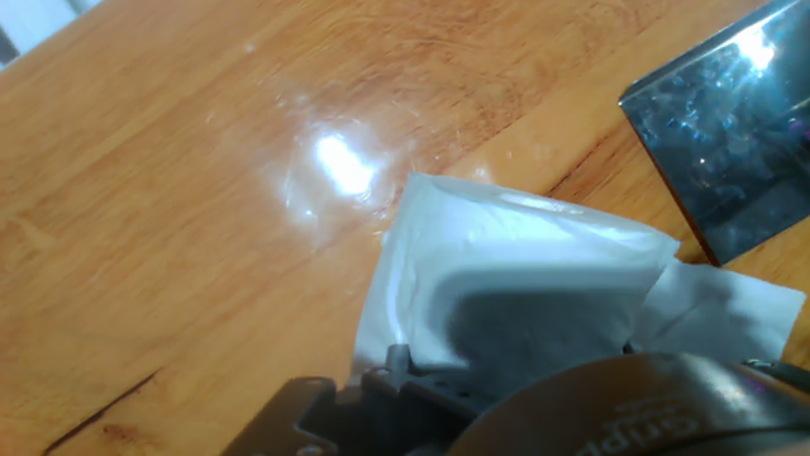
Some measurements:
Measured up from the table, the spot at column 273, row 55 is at 0 mm.
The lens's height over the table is 286 mm.
